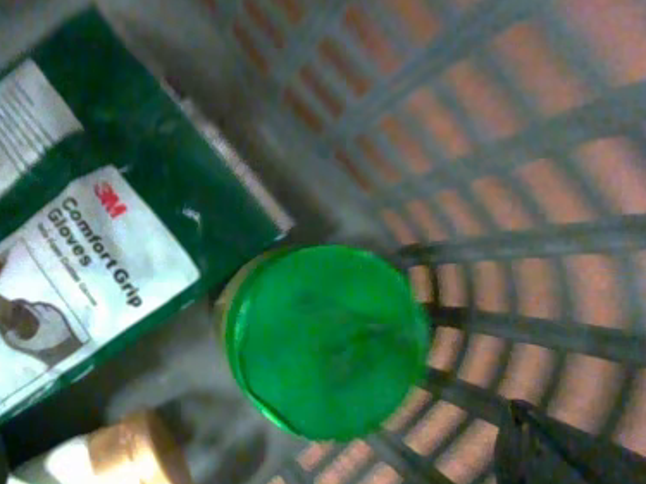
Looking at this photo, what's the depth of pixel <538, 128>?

15.7 cm

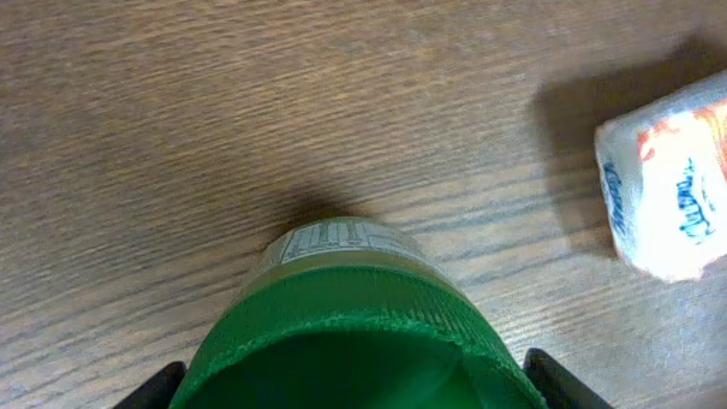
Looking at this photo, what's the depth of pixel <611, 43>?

16.8 cm

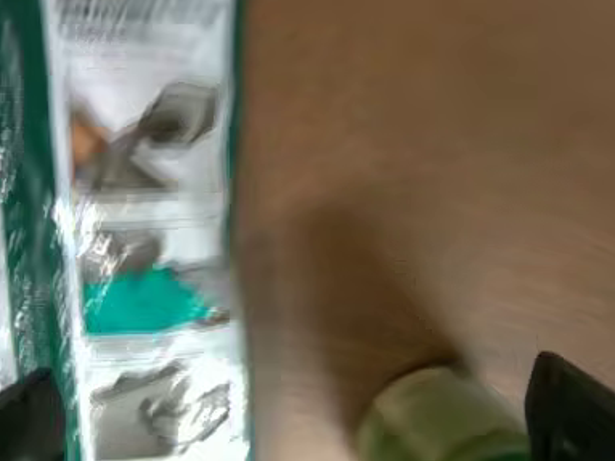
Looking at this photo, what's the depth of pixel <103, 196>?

16.9 cm

